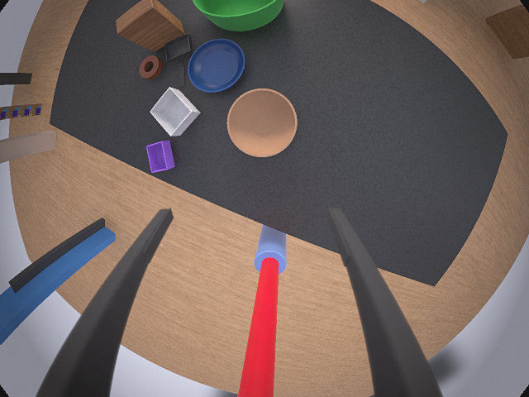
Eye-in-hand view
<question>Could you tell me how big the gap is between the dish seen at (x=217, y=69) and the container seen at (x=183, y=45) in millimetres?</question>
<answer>21 millimetres</answer>
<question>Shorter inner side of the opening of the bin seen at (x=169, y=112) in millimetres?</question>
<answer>74 millimetres</answer>
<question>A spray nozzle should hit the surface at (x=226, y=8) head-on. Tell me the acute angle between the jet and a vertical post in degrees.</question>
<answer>0°</answer>
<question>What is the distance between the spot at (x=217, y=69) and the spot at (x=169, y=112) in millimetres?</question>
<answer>164 millimetres</answer>
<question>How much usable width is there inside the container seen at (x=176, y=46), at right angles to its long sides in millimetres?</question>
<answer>53 millimetres</answer>
